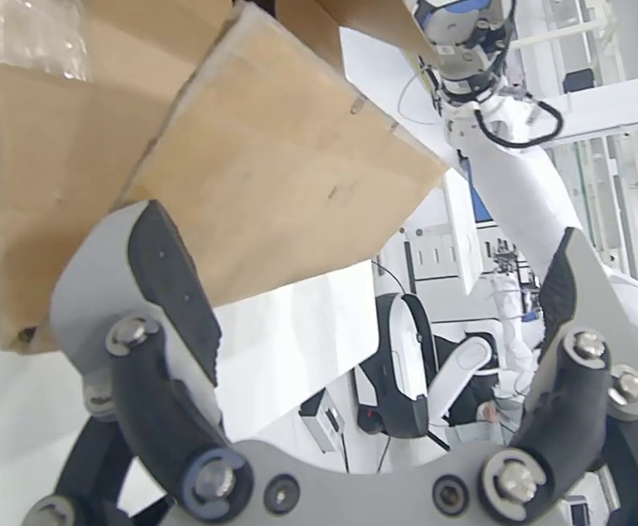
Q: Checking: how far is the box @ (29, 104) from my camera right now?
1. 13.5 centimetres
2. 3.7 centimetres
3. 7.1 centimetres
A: 1. 13.5 centimetres
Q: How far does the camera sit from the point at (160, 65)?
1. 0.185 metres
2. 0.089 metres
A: 1. 0.185 metres
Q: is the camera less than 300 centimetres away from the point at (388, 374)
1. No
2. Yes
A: 2. Yes
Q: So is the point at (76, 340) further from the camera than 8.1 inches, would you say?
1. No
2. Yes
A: 1. No
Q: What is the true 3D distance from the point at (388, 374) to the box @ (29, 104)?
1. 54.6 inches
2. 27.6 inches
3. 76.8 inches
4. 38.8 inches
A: 3. 76.8 inches
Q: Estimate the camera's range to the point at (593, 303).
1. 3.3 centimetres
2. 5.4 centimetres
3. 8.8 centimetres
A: 3. 8.8 centimetres
